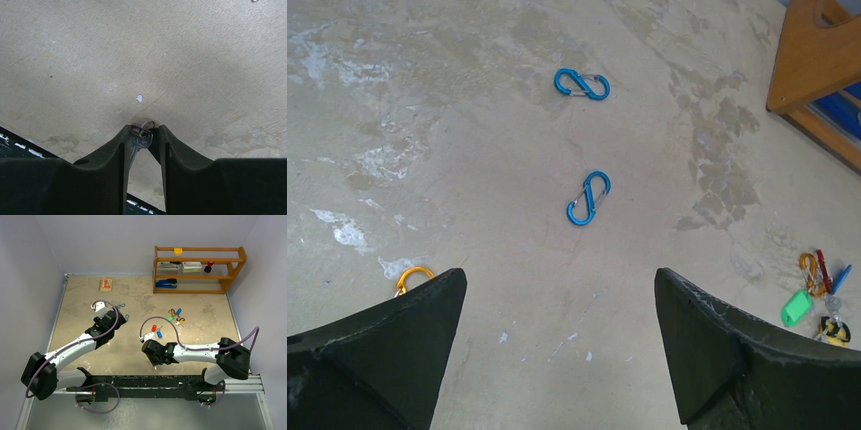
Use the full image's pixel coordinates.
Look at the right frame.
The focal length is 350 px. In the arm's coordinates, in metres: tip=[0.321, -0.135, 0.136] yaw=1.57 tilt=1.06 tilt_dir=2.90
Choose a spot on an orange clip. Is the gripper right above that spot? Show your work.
Orange clip: at (413, 278)
Where the gripper would land: (500, 278)
Error right in the image ≈ -0.059 m
Error up in the image ≈ 0.000 m
Image right, in the arm's axes = (cos(yaw), sin(yaw)) = (cos(1.57), sin(1.57)) = (0.001, 1.000)
Image up, in the arm's axes = (-sin(yaw), cos(yaw)) = (-1.000, 0.001)
Move = error right × image right + error up × image up = -0.059 × (0.001, 1.000) + 0.000 × (-1.000, 0.001) = (0.000, -0.059) m
Goal = tip + move = (0.321, -0.135) + (0.000, -0.059) = (0.321, -0.194) m
Length of the move = √(0.000² + (-0.059)²) = 0.059 m
Lined up (within 0.02 m)? 0.059 ≥ 0.02, so no
